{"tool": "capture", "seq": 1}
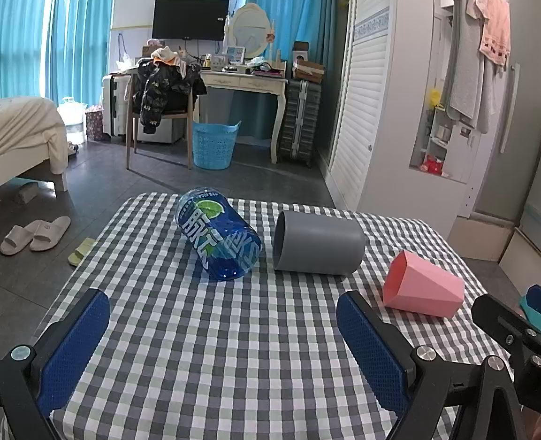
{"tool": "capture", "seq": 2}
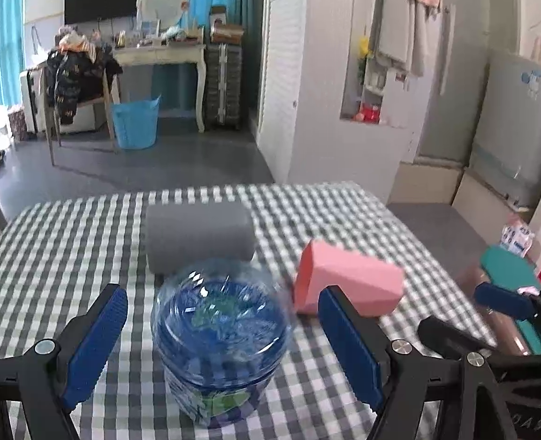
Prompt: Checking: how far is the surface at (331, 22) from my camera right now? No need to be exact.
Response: I'd say 0.9 m.

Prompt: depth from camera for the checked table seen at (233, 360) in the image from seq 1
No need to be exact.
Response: Somewhere near 0.2 m.

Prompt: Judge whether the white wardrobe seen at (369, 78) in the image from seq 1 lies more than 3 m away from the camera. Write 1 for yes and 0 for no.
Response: 0

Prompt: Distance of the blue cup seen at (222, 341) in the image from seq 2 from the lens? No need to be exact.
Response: That's 0.1 m.

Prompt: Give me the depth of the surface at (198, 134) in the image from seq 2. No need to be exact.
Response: Maybe 2.2 m.

